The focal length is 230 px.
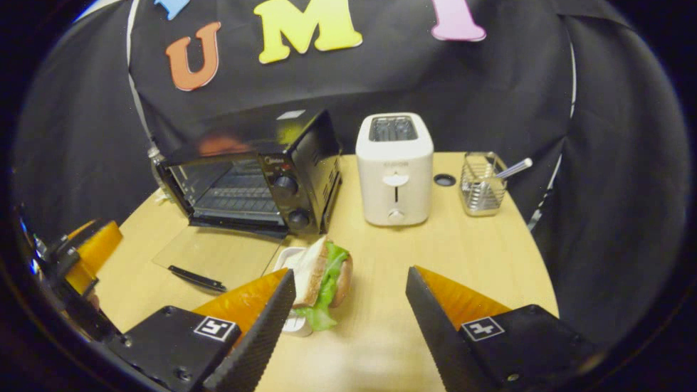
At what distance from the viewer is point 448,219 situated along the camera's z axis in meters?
0.410

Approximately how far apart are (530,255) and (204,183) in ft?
2.328

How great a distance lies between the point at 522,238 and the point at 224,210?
0.597m

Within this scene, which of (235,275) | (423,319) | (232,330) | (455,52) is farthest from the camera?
(455,52)

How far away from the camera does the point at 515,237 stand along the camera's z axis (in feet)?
1.086

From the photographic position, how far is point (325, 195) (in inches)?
16.68

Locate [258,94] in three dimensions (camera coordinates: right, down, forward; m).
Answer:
(-0.316, -0.398, 0.681)

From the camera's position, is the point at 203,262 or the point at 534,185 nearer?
the point at 203,262

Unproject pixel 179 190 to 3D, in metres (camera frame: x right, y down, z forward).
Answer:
(-0.375, -0.008, 0.410)

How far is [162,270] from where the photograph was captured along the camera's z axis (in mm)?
359

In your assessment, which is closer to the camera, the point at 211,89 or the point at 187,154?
the point at 187,154

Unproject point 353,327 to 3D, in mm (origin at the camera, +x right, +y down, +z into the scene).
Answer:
(7, 198, 256)

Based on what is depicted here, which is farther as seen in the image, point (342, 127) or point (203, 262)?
point (342, 127)

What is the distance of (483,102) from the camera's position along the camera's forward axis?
1.841ft

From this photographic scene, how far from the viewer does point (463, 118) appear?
613 mm

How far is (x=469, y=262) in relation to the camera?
31.8 centimetres

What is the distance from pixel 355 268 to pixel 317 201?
0.139 metres

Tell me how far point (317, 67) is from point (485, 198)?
24.34 inches

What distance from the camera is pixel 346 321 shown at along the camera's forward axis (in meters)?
0.266

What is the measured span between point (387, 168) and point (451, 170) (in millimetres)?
307

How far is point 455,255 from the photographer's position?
0.338m

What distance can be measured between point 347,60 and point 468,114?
0.417 meters

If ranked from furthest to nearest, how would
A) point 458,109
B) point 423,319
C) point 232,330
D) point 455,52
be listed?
point 458,109
point 455,52
point 423,319
point 232,330
